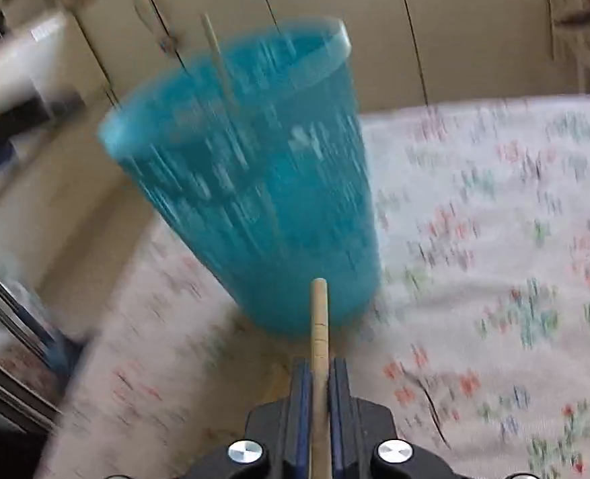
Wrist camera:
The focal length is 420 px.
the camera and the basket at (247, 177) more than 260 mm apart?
Nope.
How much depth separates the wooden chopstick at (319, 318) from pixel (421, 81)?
920 mm.
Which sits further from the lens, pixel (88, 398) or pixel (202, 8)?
Pixel (202, 8).
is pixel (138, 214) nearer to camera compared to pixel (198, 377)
Nope.
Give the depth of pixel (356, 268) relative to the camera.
241 mm.
